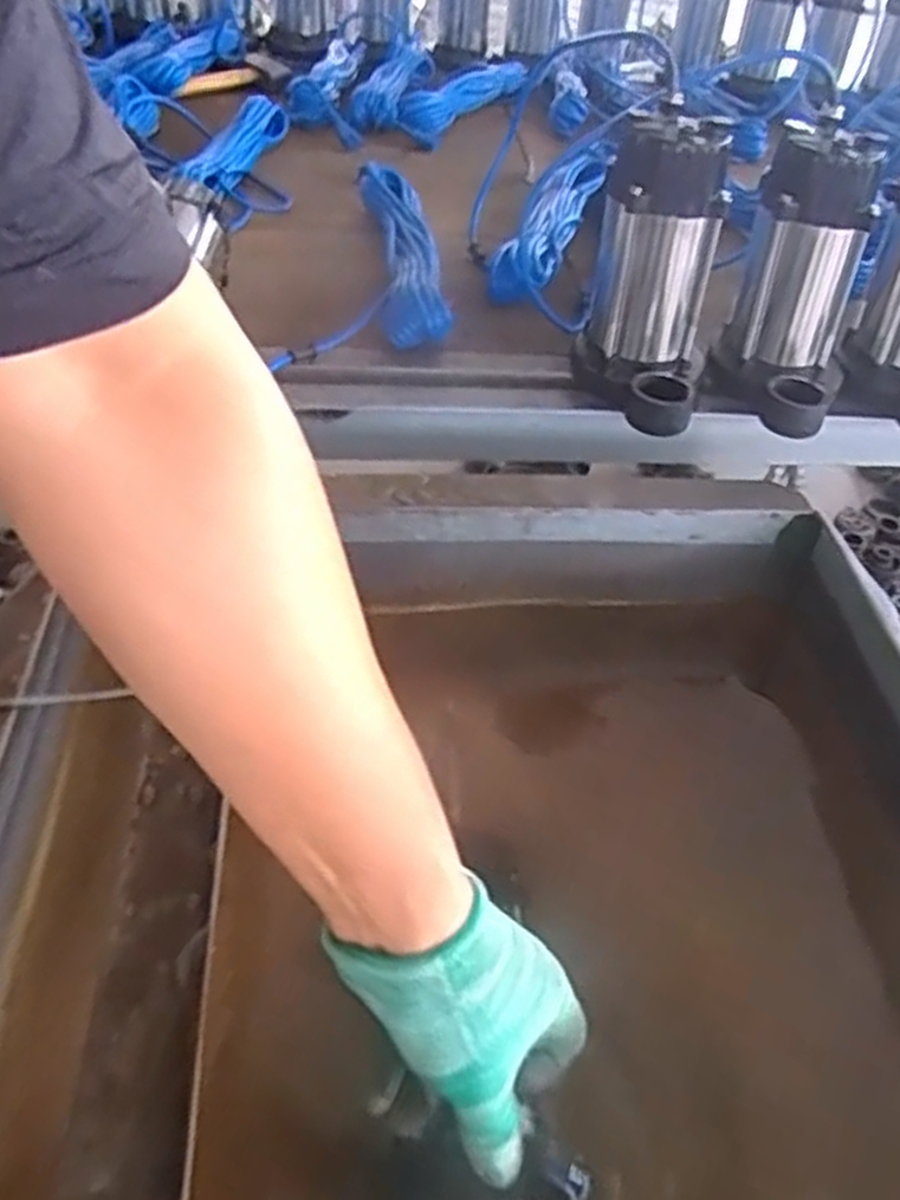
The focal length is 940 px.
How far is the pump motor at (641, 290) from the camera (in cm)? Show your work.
Edge pixels: (678, 105), (626, 419)
Real span ≈ 27.2 cm
Span in the image = sqrt((678 - 626)^2 + (419 - 105)^2) = 318 px
Distance from the camera = focal length * real span / span in the image = 940 * 27.2 / 318 = 80.4 cm
